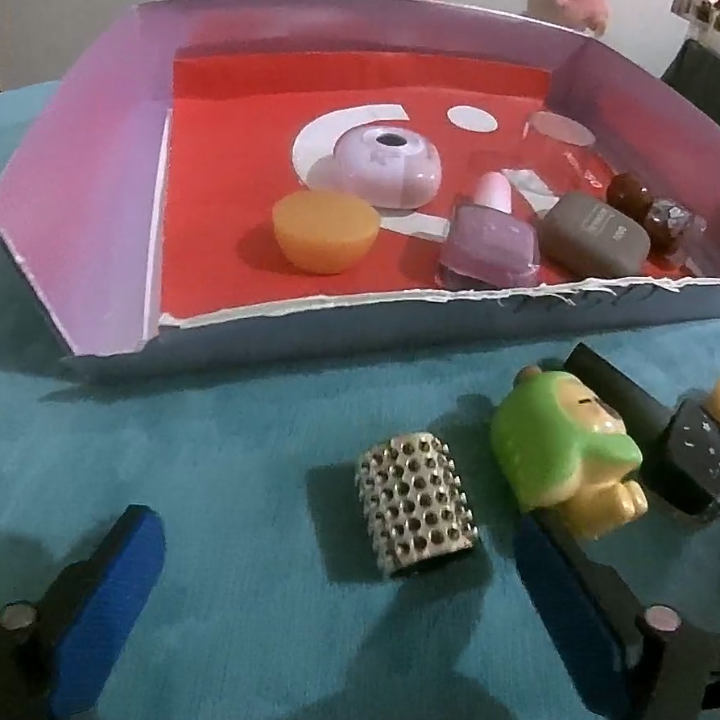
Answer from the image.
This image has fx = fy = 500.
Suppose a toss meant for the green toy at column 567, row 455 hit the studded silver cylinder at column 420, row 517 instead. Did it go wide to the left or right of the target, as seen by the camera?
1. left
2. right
1.
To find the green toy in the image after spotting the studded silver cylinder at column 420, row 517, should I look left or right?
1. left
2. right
2.
